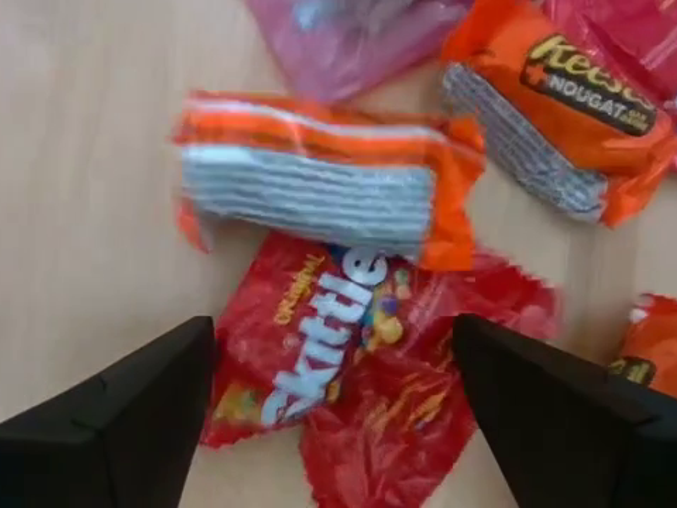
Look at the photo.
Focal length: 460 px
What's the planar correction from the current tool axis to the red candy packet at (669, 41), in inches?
The alignment correction needed for the red candy packet at (669, 41) in the gripper frame is 3.4 inches to the right and 2.7 inches up.
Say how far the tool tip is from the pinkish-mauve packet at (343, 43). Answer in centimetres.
The separation between the fingertips and the pinkish-mauve packet at (343, 43) measures 7.6 centimetres.
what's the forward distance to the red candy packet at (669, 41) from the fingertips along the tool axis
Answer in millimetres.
To be level with the red candy packet at (669, 41), the gripper must still advance 34 millimetres.
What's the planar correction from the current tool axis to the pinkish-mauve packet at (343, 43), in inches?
The sideways and vertical offset from the gripper's axis to the pinkish-mauve packet at (343, 43) is 0.1 inches to the right and 2.7 inches up.
